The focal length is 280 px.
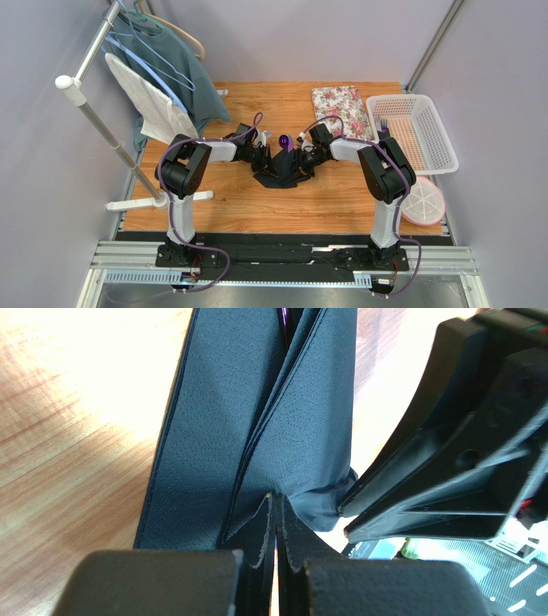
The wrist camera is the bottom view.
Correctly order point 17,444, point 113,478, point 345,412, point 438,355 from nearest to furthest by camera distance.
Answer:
1. point 17,444
2. point 113,478
3. point 438,355
4. point 345,412

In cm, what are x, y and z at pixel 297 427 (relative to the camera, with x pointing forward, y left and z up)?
(13.6, -1.0, 1.9)

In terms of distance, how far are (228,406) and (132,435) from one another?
3.5 centimetres

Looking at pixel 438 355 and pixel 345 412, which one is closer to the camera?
pixel 438 355

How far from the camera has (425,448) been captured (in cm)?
14.8

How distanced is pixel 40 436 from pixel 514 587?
5.09 metres

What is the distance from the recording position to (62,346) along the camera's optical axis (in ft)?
0.20

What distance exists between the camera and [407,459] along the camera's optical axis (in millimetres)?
153

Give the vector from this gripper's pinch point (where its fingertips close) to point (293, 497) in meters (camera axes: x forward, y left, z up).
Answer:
(0.008, -0.010, 0.001)

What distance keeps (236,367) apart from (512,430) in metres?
0.10

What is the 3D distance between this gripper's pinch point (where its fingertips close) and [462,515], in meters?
0.11

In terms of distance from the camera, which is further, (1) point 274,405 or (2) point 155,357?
(1) point 274,405

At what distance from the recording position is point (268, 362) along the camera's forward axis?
4.27 inches

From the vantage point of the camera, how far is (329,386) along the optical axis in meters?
0.14

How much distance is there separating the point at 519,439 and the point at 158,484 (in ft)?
0.43

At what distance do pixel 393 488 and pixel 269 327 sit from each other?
0.339 ft

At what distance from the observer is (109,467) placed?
7.9 cm

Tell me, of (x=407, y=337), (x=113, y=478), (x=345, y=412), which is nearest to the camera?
(x=113, y=478)

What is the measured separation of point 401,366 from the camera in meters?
0.22

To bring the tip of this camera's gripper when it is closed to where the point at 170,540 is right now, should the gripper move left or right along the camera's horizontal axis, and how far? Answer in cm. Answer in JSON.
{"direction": "left", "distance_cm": 4.1}

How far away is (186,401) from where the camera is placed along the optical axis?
8.9 cm

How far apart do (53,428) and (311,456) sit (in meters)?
0.11

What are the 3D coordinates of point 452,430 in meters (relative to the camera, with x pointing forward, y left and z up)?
(0.142, -0.090, 0.017)

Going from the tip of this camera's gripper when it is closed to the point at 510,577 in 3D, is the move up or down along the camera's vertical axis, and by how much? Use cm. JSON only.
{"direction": "down", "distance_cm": 153.0}

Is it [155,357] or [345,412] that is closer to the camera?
[155,357]

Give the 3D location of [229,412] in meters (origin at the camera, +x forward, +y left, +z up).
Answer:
(0.104, 0.018, 0.020)

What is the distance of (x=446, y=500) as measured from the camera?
5.71 inches
